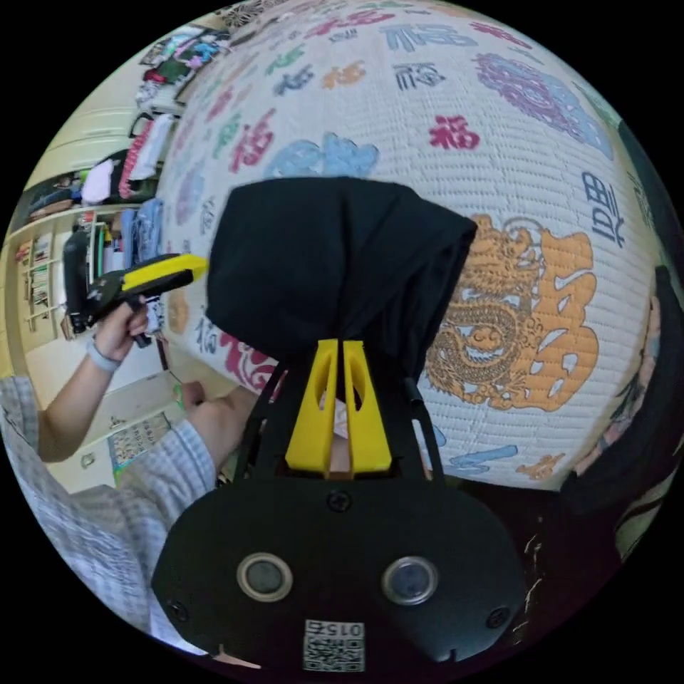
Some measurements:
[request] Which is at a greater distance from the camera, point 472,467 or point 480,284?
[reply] point 472,467
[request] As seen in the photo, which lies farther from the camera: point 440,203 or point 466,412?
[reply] point 466,412
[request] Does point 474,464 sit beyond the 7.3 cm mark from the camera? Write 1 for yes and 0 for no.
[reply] 1
